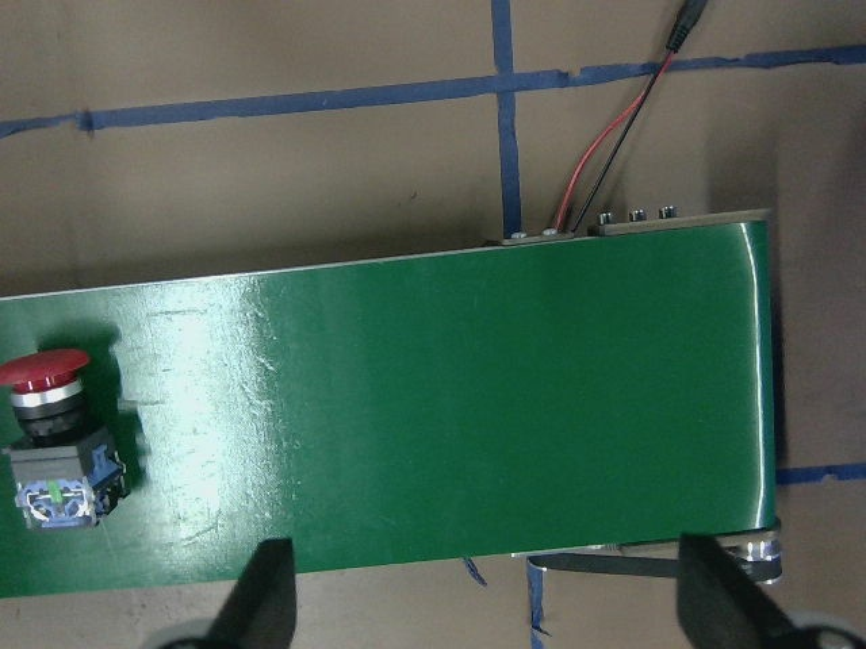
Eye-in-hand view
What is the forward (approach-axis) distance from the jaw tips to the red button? 4.8 inches.
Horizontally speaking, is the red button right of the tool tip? No.
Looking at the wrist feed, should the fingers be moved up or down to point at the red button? Up.
